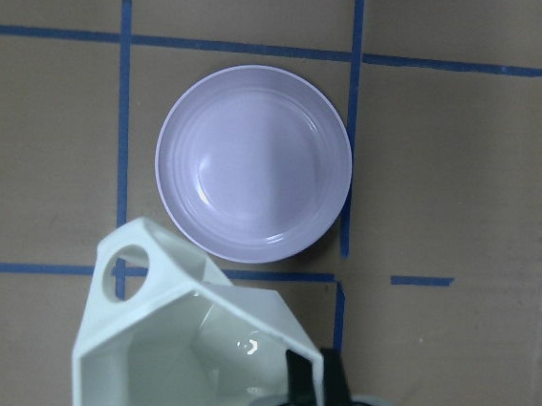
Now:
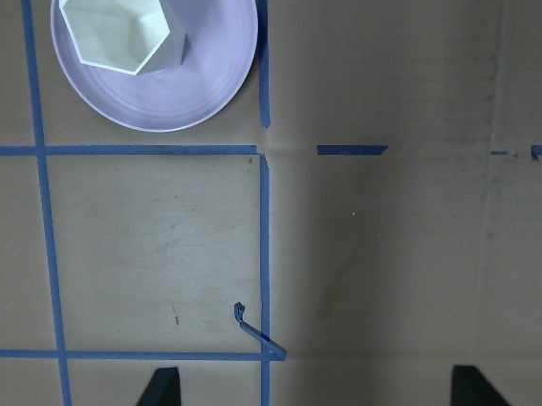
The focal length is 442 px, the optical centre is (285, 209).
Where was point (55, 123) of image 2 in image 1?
hidden
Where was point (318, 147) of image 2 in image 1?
[391, 277]
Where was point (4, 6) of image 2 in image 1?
[101, 133]
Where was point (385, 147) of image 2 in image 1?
[452, 279]
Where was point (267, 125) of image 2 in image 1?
[345, 255]
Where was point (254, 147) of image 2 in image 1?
[332, 276]
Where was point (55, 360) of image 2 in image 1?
out of view
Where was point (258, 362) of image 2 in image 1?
out of view
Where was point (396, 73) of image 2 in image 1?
[464, 214]
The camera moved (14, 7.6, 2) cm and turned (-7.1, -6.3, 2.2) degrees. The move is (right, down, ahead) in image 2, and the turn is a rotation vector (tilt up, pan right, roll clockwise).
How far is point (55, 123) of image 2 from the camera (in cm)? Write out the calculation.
Match in image 1: hidden, so can't triangulate
Estimated depth: about 46.6 cm
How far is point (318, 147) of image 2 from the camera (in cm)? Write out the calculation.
Match in image 1: (391, 277)
Lens distortion: small
Without the rotation = (391, 277) rotated by (7.1, 6.3, -2.2) degrees = (444, 218)
Disparity in x = 444 - 318 = 126 px
Pixels from centre = 444 - 285 = 159 px
Depth = (focal length * move right - pixels from centre * move ahead) / disparity = (442 * 14 - 159 * 2) / 126 = (6188 - 318) / 126 = 5870 / 126 = 46.6 cm
